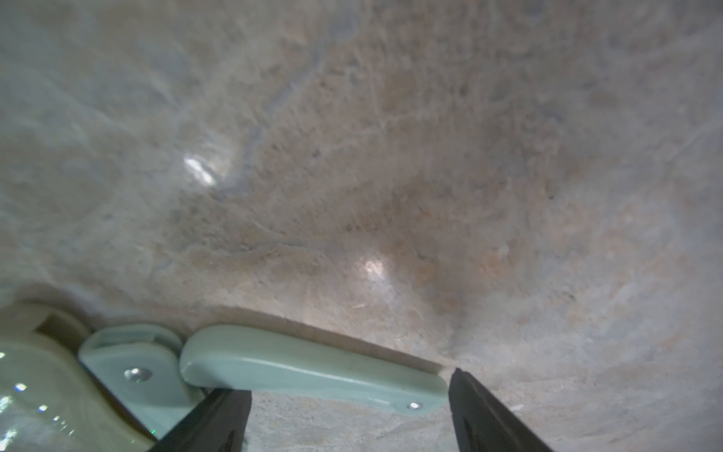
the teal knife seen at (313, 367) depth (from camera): 3.0 inches
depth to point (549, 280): 3.2 inches
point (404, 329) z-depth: 3.3 inches
